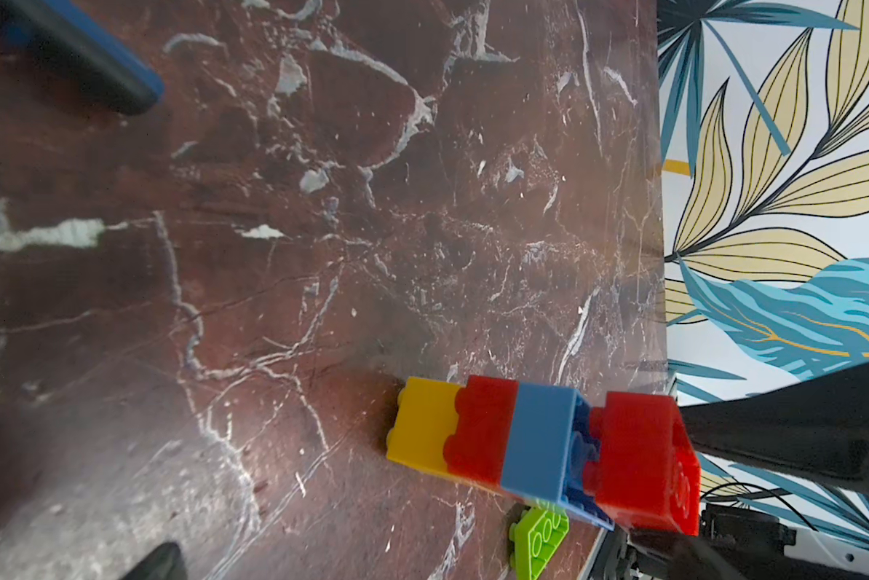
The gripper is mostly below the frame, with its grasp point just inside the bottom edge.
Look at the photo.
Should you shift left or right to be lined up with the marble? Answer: Left.
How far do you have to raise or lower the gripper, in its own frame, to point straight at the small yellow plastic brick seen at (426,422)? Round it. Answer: Down: 4 centimetres.
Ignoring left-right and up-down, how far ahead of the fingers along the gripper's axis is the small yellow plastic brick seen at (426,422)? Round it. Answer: Approximately 8 centimetres.
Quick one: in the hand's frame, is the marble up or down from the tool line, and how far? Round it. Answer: Up: 3 centimetres.
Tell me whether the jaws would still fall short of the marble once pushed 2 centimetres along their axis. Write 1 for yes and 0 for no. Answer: 1
